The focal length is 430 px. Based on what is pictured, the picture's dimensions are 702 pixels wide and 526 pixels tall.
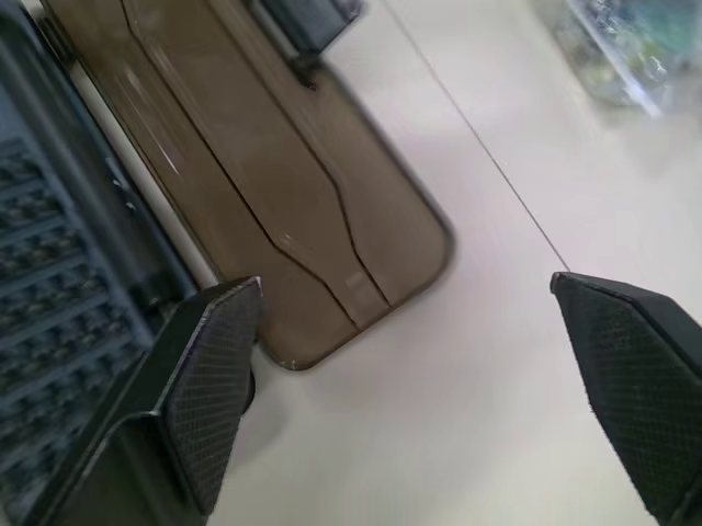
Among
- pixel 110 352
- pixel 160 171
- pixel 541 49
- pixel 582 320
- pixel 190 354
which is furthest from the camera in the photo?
pixel 541 49

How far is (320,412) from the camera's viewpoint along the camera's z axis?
0.168 meters

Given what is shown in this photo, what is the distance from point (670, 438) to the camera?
0.063 meters

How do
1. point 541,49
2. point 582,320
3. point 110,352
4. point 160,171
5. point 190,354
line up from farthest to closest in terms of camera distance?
point 541,49, point 160,171, point 110,352, point 582,320, point 190,354

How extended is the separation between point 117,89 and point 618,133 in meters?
0.346

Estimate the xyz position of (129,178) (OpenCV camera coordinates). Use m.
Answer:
(-0.087, -0.034, 0.172)

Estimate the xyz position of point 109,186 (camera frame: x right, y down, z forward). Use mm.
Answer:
(-92, -30, 166)

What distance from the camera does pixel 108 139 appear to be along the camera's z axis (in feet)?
0.574

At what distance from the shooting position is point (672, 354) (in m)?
0.062

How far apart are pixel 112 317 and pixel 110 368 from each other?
18mm

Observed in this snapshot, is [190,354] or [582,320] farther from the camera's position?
[582,320]

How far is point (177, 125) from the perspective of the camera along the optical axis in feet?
0.631

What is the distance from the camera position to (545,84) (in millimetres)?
326

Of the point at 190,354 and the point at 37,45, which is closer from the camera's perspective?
the point at 190,354

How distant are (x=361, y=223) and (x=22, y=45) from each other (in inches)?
6.32

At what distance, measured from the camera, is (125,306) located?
0.154 m

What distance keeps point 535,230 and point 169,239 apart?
0.205 metres

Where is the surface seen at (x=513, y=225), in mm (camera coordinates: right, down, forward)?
(99, -22, 255)

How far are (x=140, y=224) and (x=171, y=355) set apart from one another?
0.391ft

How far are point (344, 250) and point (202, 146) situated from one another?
7.9 cm

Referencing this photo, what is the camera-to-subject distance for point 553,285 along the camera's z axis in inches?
4.02

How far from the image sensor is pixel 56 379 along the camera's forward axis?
0.139 meters

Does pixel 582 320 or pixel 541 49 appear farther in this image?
pixel 541 49
